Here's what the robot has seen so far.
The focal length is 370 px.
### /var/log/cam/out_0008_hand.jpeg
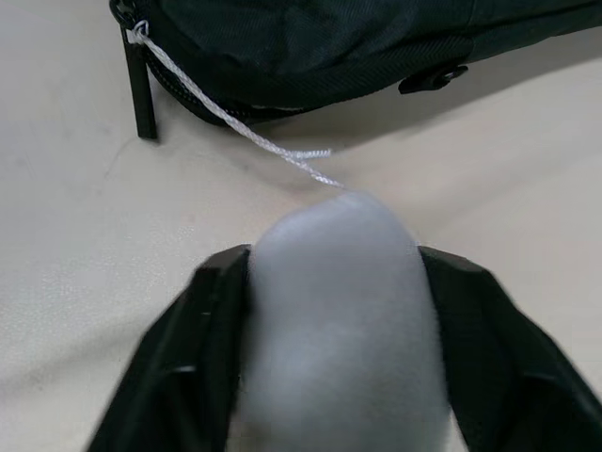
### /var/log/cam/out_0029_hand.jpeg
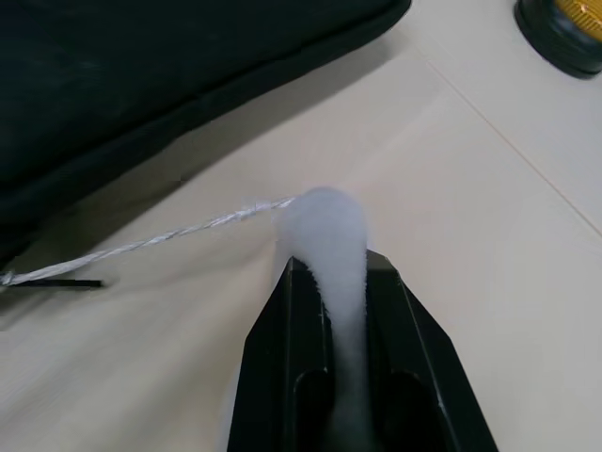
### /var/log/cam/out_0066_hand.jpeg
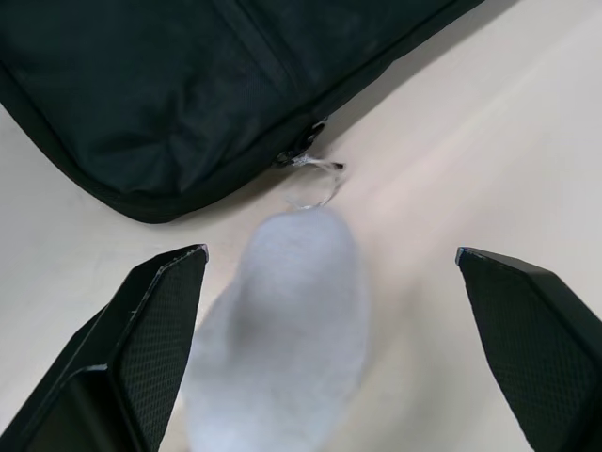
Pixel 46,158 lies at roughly 151 mm from the camera.
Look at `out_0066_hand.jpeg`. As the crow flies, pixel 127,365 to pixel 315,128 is 117 mm.
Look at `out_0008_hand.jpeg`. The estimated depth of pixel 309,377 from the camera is 73 mm.
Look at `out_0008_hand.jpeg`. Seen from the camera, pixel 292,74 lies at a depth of 98 mm.
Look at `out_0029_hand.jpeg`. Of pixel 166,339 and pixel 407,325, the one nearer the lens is pixel 407,325.
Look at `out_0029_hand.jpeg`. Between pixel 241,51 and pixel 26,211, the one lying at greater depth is pixel 241,51.
